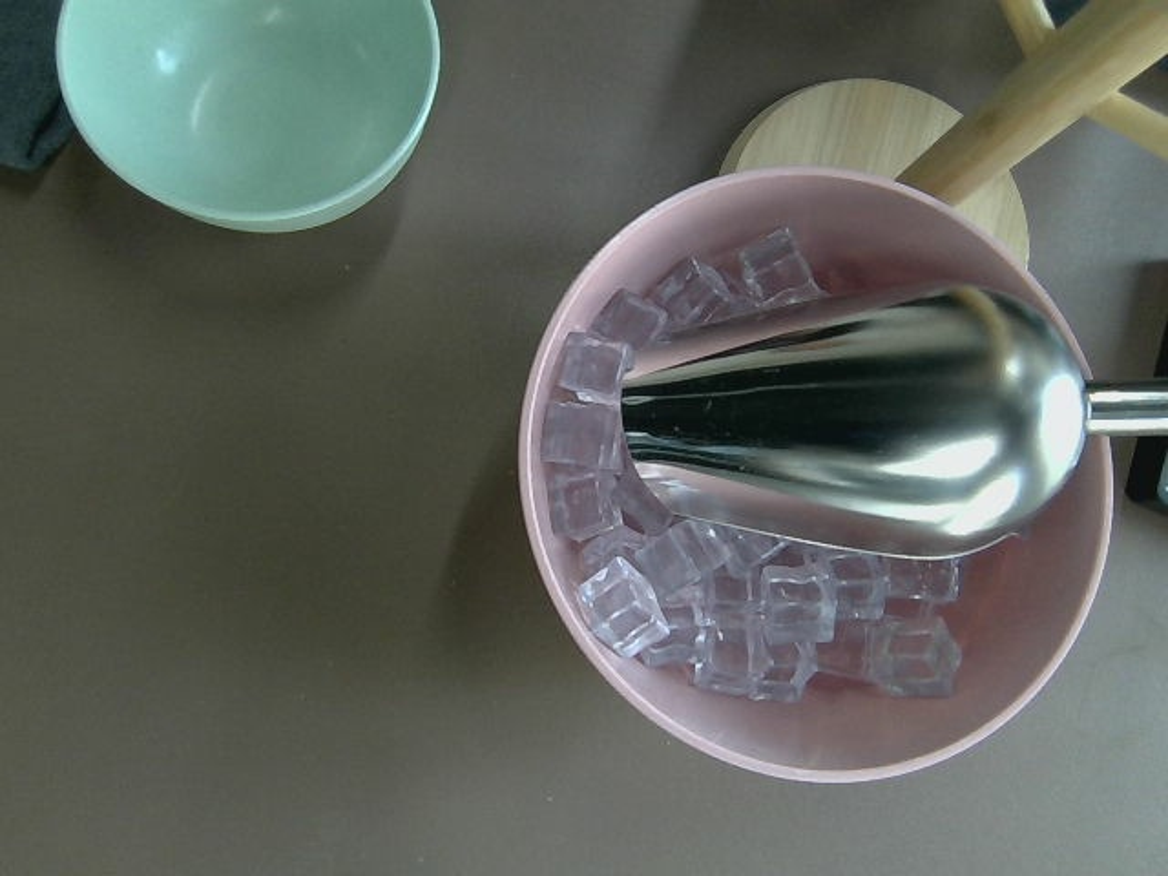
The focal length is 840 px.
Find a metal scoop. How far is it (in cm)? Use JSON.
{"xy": [909, 420], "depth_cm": 26.0}
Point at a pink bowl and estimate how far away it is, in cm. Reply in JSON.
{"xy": [869, 232], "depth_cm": 31.1}
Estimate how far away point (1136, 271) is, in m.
0.407
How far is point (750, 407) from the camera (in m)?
0.271
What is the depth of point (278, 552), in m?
0.337
